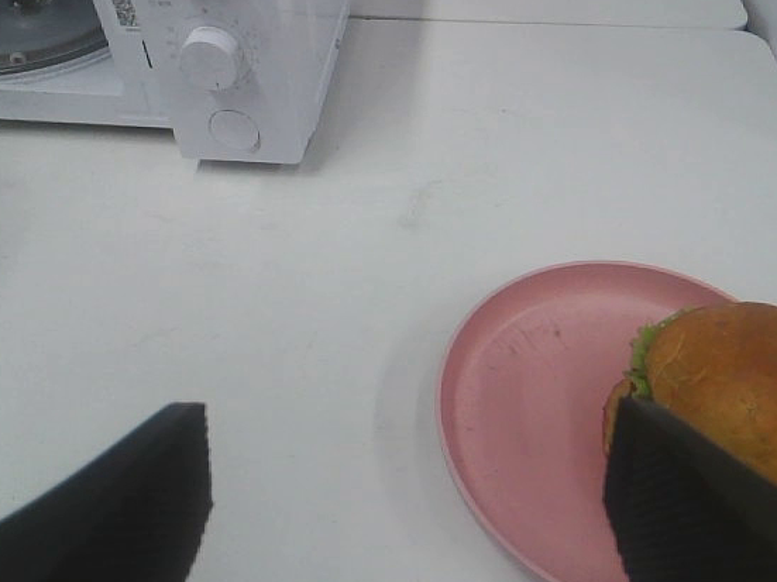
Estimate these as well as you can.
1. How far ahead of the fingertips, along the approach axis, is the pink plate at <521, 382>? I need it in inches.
10.3
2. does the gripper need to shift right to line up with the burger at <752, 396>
Yes.
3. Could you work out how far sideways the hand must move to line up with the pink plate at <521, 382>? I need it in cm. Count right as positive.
7.2
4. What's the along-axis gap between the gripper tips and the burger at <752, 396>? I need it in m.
0.153
